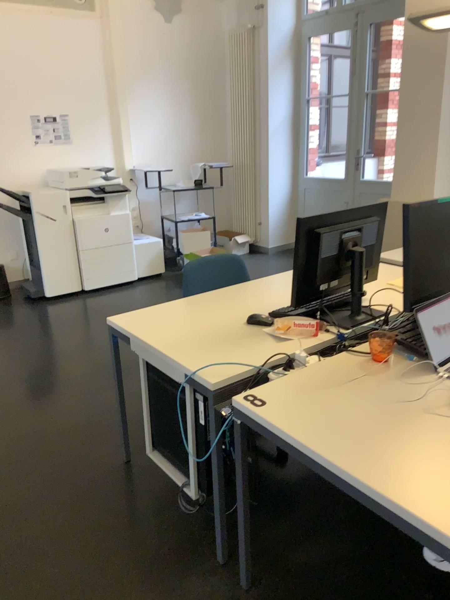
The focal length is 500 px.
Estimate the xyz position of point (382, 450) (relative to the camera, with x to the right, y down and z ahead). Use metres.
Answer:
(0.39, 0.38, 1.22)

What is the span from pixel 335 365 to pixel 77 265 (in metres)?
3.70

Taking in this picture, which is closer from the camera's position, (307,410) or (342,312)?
(307,410)

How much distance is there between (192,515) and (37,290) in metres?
3.29

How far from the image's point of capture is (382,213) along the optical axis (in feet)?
6.94

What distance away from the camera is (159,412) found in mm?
2021

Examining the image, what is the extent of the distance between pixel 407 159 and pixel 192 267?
190 cm

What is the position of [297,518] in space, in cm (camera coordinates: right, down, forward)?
(29, 90, 199)

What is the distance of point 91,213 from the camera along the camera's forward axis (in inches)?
191

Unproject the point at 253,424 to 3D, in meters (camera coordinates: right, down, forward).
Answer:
(0.08, 0.37, 1.41)

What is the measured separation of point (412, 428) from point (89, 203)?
416cm

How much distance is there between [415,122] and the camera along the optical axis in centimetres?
340

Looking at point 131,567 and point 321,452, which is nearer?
point 321,452

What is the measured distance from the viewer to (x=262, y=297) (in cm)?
235

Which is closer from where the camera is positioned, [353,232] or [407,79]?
[353,232]

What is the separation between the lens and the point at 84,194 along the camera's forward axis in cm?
483

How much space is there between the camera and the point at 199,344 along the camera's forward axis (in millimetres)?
1867

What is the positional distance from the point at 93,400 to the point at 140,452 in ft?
2.36

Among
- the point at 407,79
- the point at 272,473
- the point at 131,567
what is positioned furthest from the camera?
the point at 407,79

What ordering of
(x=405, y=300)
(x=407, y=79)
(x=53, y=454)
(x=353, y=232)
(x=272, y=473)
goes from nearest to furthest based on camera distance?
(x=405, y=300) → (x=353, y=232) → (x=272, y=473) → (x=53, y=454) → (x=407, y=79)

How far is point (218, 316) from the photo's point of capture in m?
2.13

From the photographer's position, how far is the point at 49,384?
314 cm

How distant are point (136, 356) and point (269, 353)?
56cm
